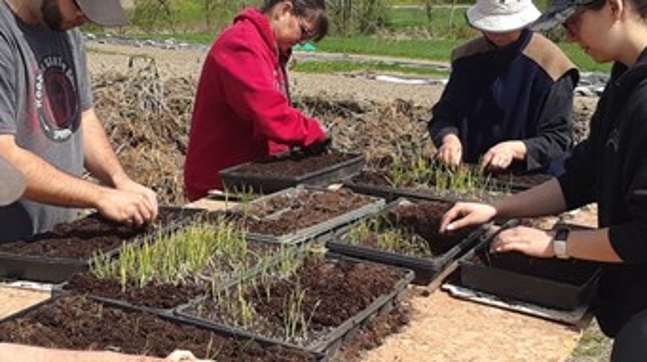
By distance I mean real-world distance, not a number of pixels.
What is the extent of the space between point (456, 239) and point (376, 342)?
34.1 inches

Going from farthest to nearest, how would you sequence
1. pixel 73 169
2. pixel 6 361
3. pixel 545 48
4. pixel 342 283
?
pixel 545 48, pixel 73 169, pixel 342 283, pixel 6 361

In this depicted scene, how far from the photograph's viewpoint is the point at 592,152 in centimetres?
263

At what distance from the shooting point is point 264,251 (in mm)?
2878

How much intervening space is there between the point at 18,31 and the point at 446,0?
4770 centimetres

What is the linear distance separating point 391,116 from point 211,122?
214 inches

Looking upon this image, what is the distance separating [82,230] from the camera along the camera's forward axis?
2950mm

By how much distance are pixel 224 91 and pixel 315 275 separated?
1537 millimetres

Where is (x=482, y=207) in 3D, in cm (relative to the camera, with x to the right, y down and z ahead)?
(53, 9, 283)

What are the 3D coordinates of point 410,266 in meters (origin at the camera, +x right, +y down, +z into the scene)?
(0.28, 0.28, 2.75)

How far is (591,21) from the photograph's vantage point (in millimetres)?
2238

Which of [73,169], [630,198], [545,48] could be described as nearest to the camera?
[630,198]

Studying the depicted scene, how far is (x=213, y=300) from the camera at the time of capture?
8.07 feet

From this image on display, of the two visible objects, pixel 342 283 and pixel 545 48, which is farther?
pixel 545 48

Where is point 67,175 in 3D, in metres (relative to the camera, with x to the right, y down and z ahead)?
(-0.83, -0.02, 2.68)

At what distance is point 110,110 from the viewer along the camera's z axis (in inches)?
340

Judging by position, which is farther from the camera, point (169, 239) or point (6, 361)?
point (169, 239)

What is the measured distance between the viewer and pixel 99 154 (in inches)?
129

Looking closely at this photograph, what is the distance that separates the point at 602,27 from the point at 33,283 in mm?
1836

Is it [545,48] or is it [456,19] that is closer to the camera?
[545,48]

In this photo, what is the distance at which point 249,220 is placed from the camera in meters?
3.26

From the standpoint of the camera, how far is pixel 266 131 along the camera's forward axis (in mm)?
3971

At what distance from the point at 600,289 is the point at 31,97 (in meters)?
1.89
